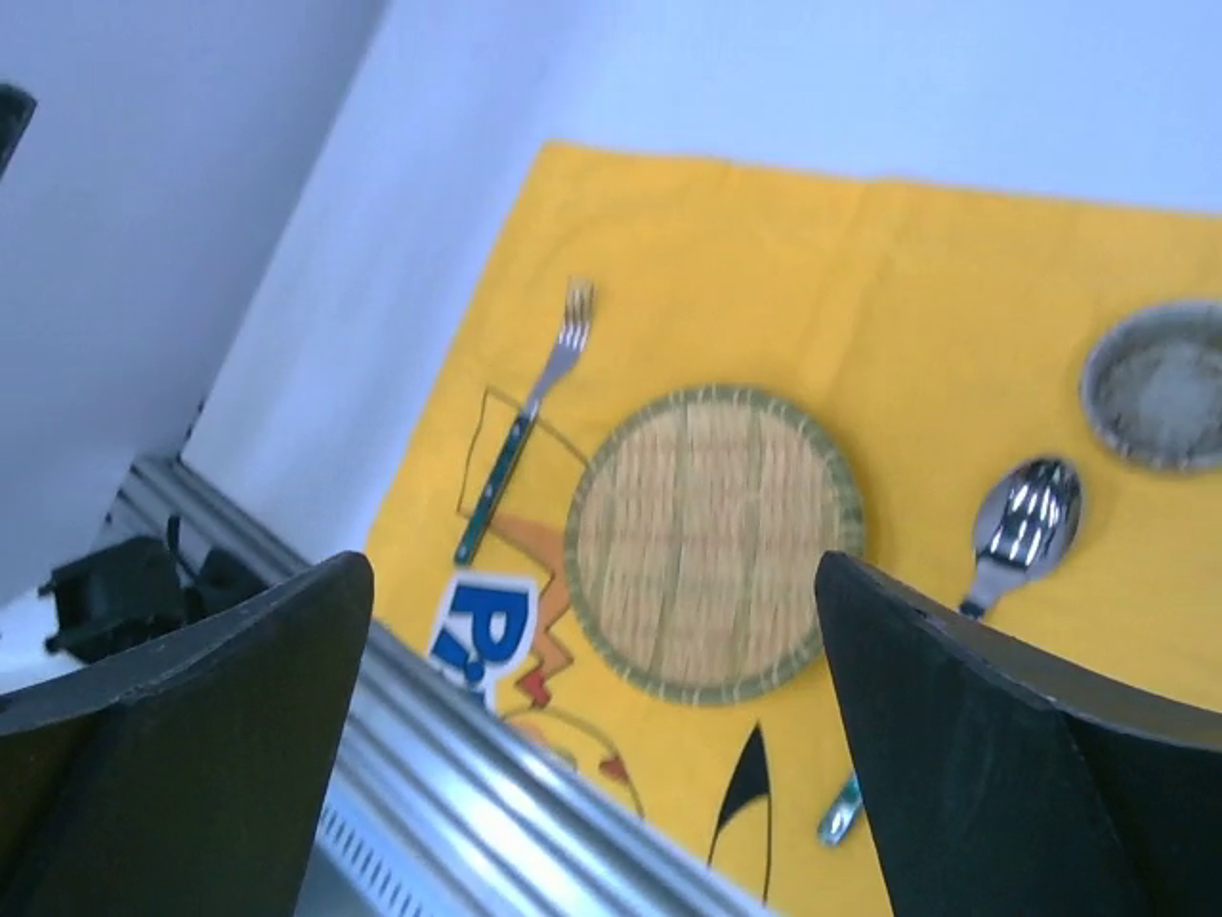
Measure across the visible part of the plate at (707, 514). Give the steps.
True size ≈ 17.8 cm
Edge pixels: (646, 691), (771, 395)
Size in pixels = √((771 − 646)² + (691 − 395)²) = 321 px
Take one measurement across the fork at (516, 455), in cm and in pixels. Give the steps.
True size ≈ 21.2 cm
Edge pixels: (471, 562), (590, 284)
Size in pixels = √((590 − 471)² + (562 − 284)²) = 302 px
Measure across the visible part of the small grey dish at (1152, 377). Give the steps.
True size ≈ 6.9 cm
Edge pixels: (1151, 308), (1151, 467)
Size in pixels = 467 − 308 = 159 px
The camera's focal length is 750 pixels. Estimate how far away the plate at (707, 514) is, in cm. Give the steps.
Distance = focal length × true size / size in pixels = 750 × 17.8 / 321 = 41.6 cm
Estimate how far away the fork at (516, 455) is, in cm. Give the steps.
Distance = focal length × true size / size in pixels = 750 × 21.2 / 302 = 52.6 cm
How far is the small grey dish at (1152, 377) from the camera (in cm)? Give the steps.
Distance = focal length × true size / size in pixels = 750 × 6.9 / 159 = 32.5 cm
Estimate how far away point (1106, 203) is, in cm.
36.9
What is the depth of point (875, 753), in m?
0.121
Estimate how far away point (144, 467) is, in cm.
78.3
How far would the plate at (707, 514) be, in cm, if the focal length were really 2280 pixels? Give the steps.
Distance = focal length × true size / size in pixels = 2280 × 17.8 / 321 = 126.4 cm
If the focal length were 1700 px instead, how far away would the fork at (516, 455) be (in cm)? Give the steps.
Distance = focal length × true size / size in pixels = 1700 × 21.2 / 302 = 119.3 cm
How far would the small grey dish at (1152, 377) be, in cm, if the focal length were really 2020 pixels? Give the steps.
Distance = focal length × true size / size in pixels = 2020 × 6.9 / 159 = 87.7 cm
